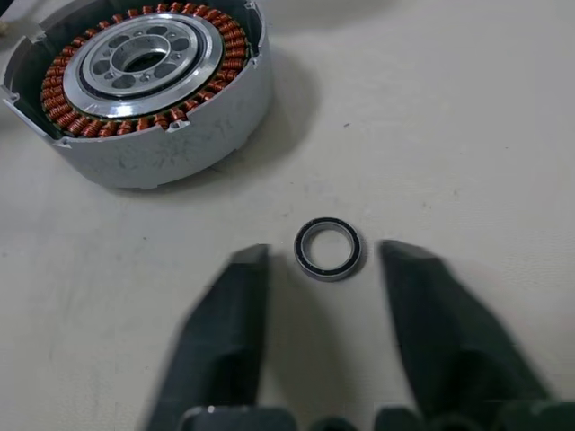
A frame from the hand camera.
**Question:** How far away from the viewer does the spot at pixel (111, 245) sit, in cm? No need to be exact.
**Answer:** 12 cm

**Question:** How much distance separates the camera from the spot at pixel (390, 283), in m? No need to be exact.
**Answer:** 0.08 m

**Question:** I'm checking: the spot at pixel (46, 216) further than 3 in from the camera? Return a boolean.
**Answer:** true

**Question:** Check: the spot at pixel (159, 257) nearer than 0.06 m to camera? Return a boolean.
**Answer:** false

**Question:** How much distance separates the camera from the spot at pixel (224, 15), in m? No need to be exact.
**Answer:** 0.14 m

